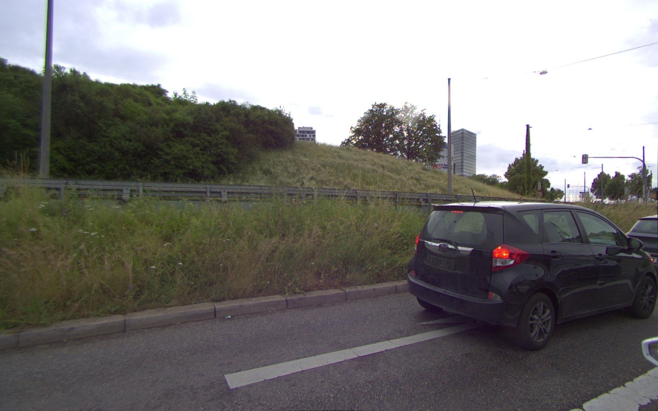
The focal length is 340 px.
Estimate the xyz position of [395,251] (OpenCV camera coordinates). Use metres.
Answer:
(1.37, 0.90, 7.20)

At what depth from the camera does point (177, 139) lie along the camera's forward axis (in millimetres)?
21907

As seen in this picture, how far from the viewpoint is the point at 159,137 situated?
804 inches

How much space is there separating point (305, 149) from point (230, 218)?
97.4ft

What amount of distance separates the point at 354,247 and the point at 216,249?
8.88 ft

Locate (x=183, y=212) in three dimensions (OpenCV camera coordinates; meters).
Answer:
(-3.04, 0.10, 6.91)

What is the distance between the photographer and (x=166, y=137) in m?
21.6

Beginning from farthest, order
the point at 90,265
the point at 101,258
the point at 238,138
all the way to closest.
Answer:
the point at 238,138 > the point at 101,258 > the point at 90,265

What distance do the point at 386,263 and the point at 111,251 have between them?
462 centimetres

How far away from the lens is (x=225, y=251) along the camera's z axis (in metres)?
5.51

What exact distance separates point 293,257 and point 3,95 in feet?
65.5

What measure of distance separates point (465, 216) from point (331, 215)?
3789mm

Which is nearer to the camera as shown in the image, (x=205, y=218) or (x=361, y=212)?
(x=205, y=218)

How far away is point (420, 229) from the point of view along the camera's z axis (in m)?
4.35

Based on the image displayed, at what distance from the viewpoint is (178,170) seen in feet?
69.2

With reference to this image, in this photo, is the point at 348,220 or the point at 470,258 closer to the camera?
the point at 470,258

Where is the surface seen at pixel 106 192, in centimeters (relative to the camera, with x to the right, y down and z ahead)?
(-393, -27, 590)

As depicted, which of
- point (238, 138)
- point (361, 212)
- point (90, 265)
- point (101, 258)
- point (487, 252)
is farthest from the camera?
point (238, 138)

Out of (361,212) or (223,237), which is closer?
(223,237)

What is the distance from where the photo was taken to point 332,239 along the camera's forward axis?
6.79 metres

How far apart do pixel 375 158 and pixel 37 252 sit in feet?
120

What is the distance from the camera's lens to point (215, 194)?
316 inches

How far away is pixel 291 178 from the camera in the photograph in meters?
25.6
